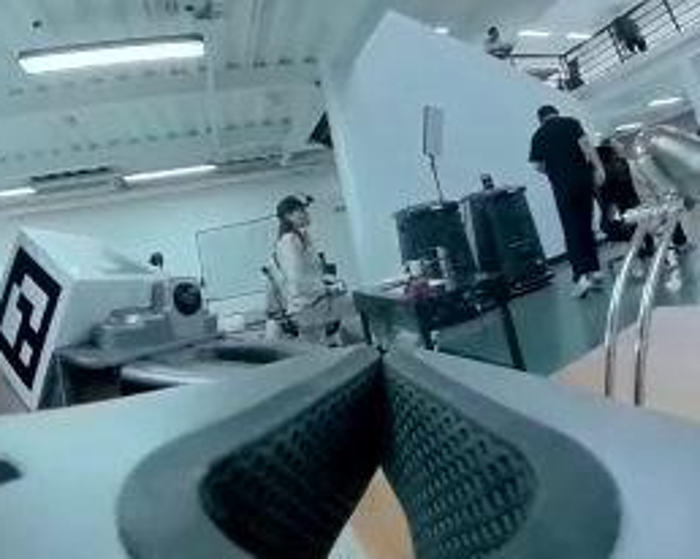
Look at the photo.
point x=313, y=321 distance from lens: 3.1 m.
estimated depth of point x=549, y=226: 4.1 m.
point x=28, y=204/point x=85, y=50 closer to camera: Point x=85, y=50.
less depth (point x=107, y=495 vs point x=351, y=175): Point x=107, y=495.
estimated depth of point x=291, y=77: 3.5 m.
point x=107, y=495 distance from point x=351, y=175: 3.4 m.
